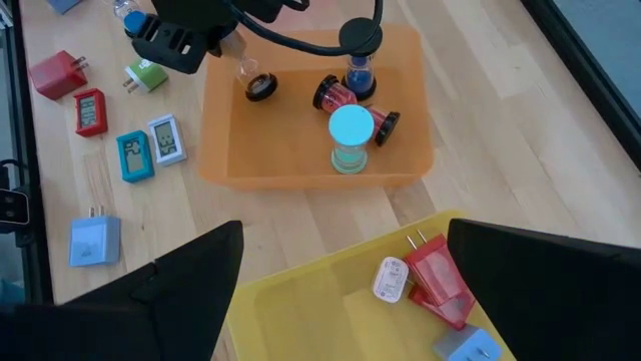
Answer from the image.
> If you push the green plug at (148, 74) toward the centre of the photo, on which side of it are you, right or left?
Left
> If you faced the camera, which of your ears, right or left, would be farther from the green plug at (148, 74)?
Left
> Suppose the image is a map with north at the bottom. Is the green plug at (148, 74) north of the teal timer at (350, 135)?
No
